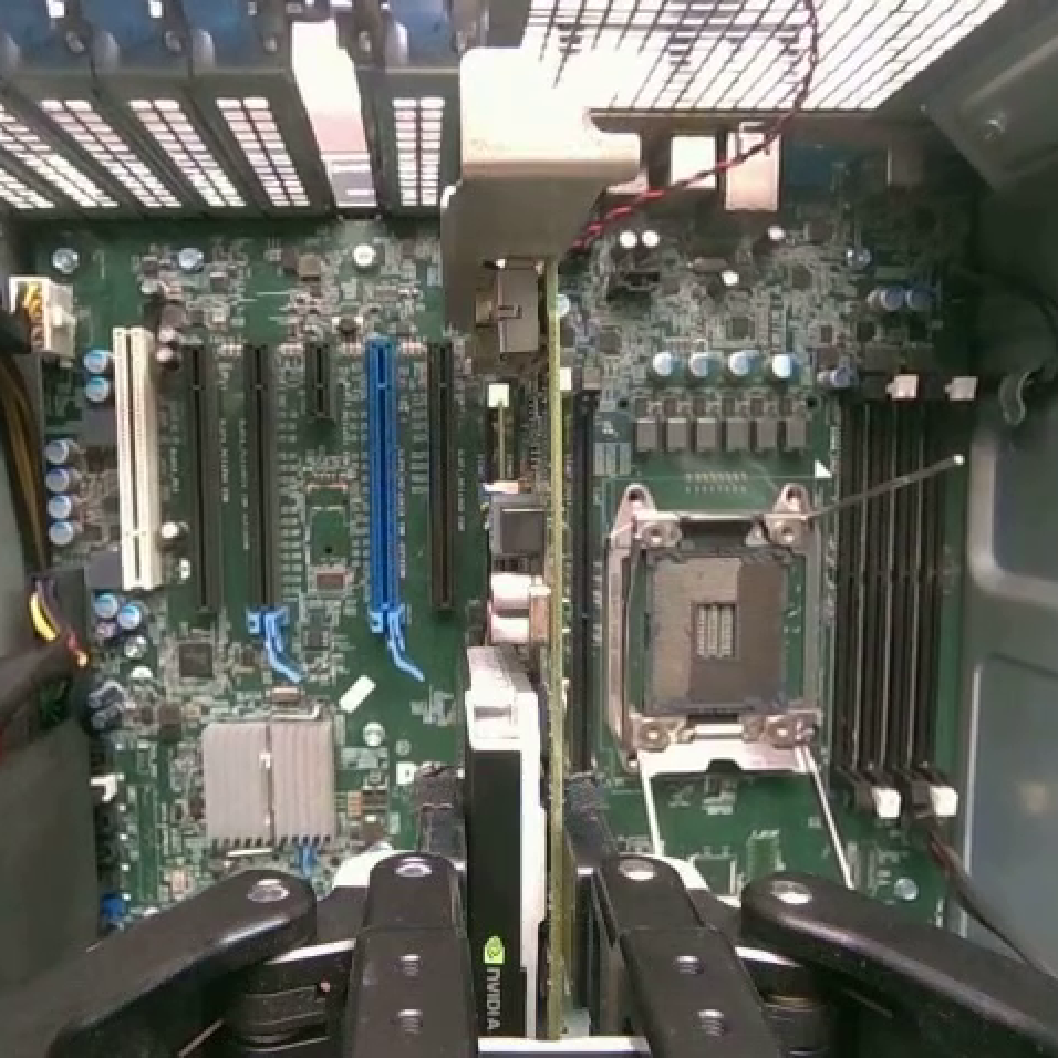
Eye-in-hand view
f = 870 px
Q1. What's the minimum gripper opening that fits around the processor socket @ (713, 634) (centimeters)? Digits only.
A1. 7.7

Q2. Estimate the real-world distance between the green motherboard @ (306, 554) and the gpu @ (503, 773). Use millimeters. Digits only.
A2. 188

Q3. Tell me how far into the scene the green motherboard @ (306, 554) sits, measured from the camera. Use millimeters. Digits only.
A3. 302

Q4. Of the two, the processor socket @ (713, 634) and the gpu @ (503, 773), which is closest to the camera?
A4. gpu

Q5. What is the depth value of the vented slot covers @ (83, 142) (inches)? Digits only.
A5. 8.7

